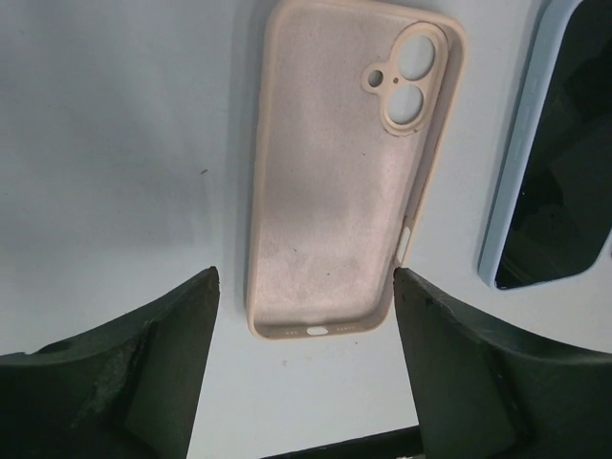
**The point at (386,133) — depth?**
The camera is 159 millimetres from the point at (386,133).

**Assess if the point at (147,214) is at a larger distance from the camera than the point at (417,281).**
yep

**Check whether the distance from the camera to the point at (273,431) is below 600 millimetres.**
yep

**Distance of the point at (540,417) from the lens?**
It's about 58 millimetres away.

